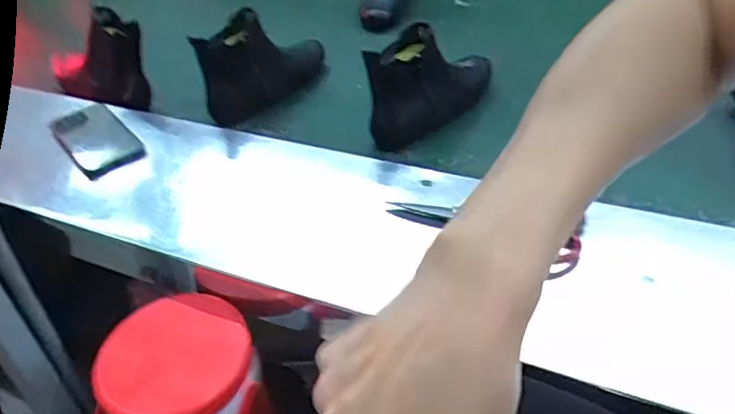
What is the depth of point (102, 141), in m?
0.77
